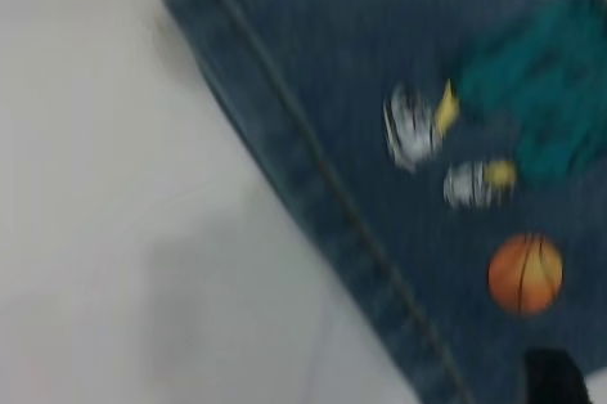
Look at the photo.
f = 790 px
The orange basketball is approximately 2.7 centimetres in width.
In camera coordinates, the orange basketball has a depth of 28.5 centimetres.
